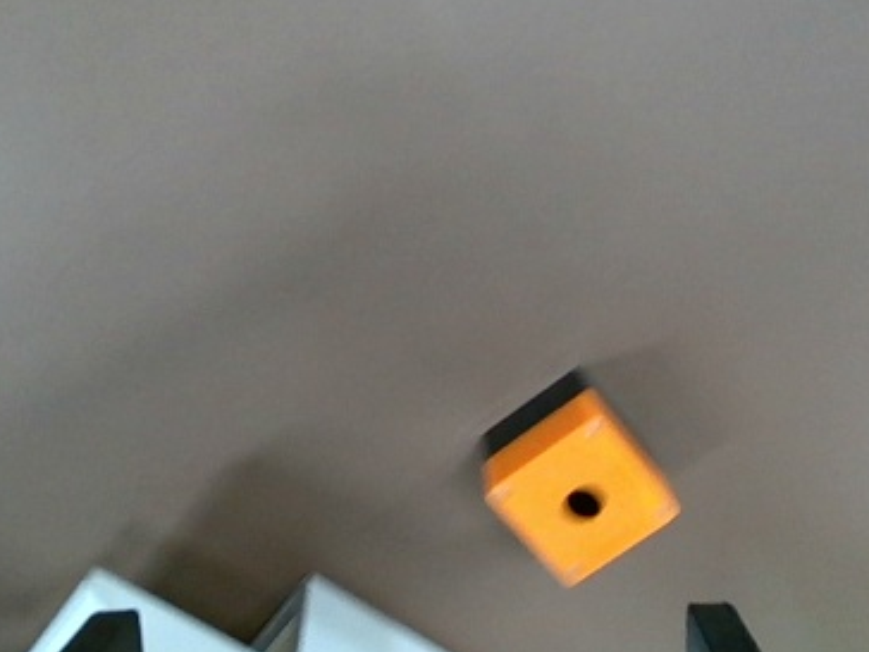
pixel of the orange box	(578,500)
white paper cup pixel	white paper cup not found
